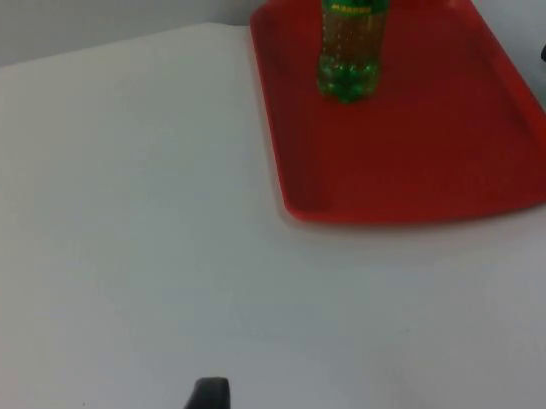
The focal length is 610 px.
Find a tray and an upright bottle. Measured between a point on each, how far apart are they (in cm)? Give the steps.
Tray: at (406, 191), depth ≈ 53.9 cm
Upright bottle: at (351, 51), depth ≈ 58.4 cm
Difference across the image ≈ 14.2 cm
Depth difference = 58.4 - 53.9 = 4.5 cm
Distance = √(difference across the image² + depth difference²) = √(14.2² + 4.5²) = 14.9 cm
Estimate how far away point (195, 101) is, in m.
0.646
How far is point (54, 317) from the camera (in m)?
0.481
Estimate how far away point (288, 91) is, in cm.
64.3
